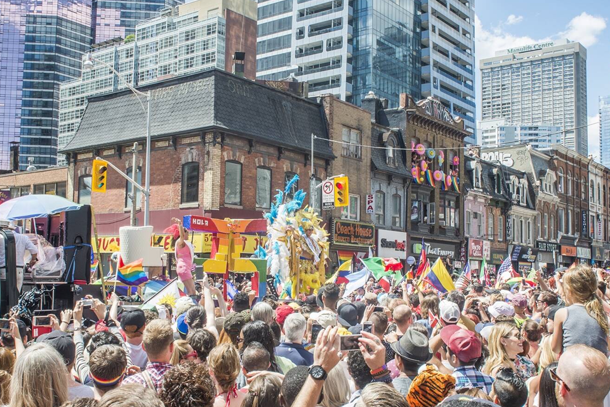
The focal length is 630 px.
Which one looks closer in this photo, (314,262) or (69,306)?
(69,306)

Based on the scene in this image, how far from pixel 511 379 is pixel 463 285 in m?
10.7

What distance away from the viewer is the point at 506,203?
4779cm

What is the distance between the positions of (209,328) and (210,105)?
21.7m

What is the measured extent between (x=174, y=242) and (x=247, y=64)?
30.1 m

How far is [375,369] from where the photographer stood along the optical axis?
167 inches

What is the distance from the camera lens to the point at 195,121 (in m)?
27.7

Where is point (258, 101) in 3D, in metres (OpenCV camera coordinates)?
(-2.19, -4.82, 29.80)

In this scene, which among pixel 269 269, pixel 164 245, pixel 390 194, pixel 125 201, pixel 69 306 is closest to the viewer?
pixel 69 306

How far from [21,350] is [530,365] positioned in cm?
530

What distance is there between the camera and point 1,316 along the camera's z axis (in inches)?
437

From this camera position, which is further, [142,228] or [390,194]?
[390,194]

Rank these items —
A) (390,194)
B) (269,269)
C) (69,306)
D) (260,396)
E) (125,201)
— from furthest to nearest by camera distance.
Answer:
1. (390,194)
2. (125,201)
3. (269,269)
4. (69,306)
5. (260,396)

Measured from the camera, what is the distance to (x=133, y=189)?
23.5 m

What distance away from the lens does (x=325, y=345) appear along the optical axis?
10.8 ft

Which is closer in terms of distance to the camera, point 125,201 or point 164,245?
point 164,245

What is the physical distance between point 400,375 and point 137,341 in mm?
2790

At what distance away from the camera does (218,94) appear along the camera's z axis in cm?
2772

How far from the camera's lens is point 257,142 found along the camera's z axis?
94.7ft

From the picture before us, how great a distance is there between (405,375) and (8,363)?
3.32 metres

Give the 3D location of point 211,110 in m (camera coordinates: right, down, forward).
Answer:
(-4.08, -4.05, 27.35)

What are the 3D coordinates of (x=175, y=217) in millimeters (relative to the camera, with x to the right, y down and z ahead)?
(-5783, 614, 27771)

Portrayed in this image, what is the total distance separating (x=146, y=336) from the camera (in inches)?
195
